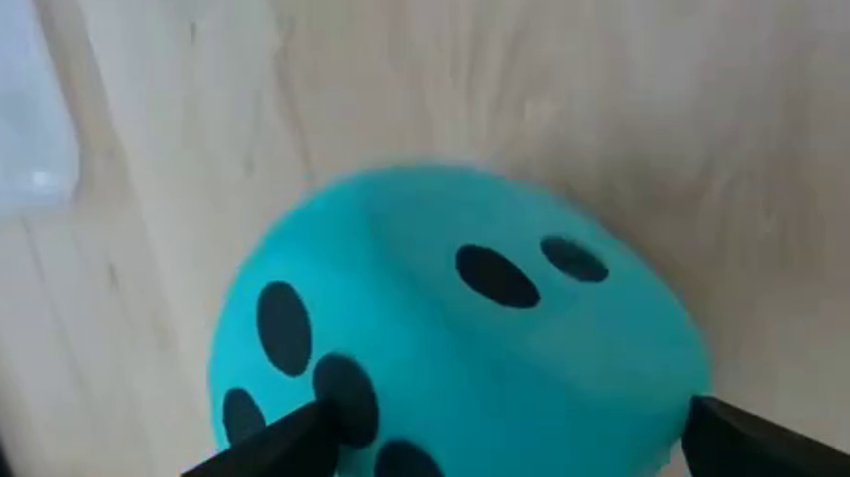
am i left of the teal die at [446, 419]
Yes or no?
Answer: No
